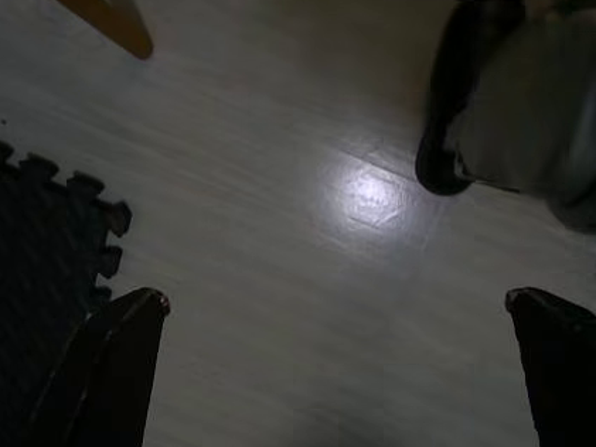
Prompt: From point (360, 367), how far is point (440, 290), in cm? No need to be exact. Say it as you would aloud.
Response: twelve centimetres

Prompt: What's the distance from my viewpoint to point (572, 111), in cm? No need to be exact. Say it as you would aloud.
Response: nineteen centimetres

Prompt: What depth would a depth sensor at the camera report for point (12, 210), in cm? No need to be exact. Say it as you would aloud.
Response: sixty-one centimetres

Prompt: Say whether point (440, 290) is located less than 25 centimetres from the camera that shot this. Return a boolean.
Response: false

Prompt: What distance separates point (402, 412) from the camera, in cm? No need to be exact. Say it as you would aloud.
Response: sixty-four centimetres

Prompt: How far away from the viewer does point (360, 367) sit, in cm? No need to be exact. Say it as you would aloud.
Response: sixty-three centimetres

